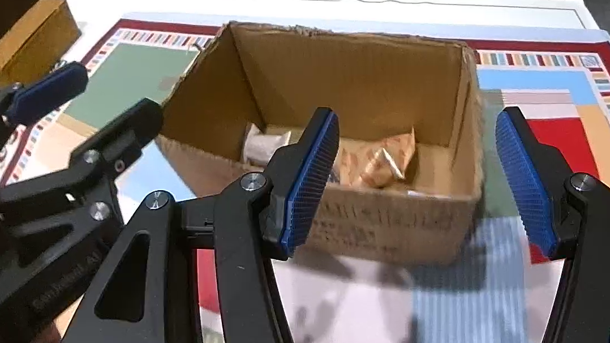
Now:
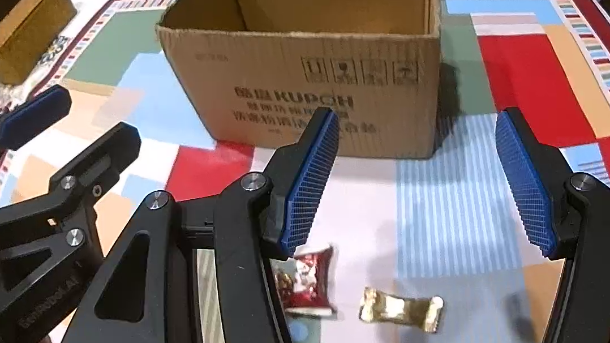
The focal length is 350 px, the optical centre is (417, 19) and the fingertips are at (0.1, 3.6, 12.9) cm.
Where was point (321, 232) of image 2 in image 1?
[333, 335]
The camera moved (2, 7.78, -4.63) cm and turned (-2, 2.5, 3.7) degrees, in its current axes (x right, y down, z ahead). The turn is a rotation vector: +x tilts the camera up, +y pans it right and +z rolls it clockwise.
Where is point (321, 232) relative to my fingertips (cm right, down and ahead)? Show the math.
Match in image 1: (333, 335)
Lens distortion: too large to triangulate
Estimated depth ~ 24.7 cm
Right of the camera ~ -8.1 cm
Down from the camera ~ 17.9 cm
Offset = (right, down, depth) - fingertips = (-8.1, 17.9, 24.7) - (0.1, 3.6, 12.9) = (-8.2, 14.3, 11.8) cm
Between the fingers? no
